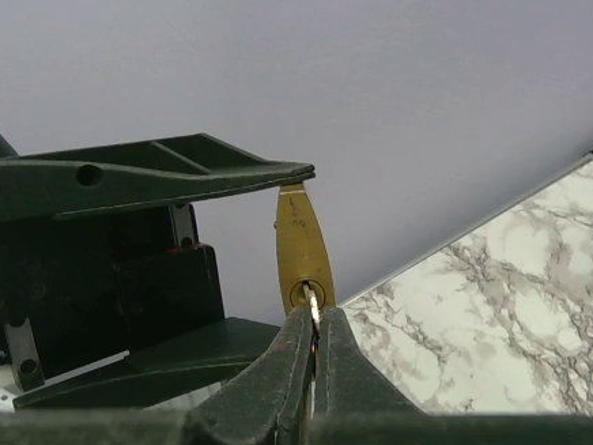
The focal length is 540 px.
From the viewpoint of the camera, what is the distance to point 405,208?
0.794 m

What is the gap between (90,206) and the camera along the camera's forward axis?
0.202 m

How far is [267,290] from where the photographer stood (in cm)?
77.5

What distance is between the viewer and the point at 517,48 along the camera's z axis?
29.51 inches

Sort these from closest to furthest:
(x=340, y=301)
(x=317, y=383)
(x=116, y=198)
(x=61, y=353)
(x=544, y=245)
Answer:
(x=317, y=383) → (x=116, y=198) → (x=61, y=353) → (x=544, y=245) → (x=340, y=301)

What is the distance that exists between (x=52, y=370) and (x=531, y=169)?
79.8cm

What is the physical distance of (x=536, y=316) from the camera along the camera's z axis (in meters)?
0.609

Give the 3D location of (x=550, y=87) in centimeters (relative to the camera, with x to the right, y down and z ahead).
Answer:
(38.7, -20.6, 79.4)

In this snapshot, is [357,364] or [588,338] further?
[588,338]

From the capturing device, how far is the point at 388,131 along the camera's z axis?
73.5 centimetres

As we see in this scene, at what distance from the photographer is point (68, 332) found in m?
0.226

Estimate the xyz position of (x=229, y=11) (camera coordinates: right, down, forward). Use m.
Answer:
(-0.074, -0.234, 0.612)

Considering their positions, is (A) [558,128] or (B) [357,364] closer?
(B) [357,364]

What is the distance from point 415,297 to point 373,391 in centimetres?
65.6

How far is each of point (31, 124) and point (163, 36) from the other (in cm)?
16.9

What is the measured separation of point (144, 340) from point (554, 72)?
76.3 cm

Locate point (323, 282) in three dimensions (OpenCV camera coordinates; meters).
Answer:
(0.009, 0.020, 0.176)

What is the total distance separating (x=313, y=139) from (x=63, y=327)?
0.517m

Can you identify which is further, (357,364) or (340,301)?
(340,301)

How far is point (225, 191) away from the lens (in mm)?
199

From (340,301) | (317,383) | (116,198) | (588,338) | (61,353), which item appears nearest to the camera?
(317,383)

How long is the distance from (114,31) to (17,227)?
0.434 m

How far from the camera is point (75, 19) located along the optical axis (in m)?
0.569
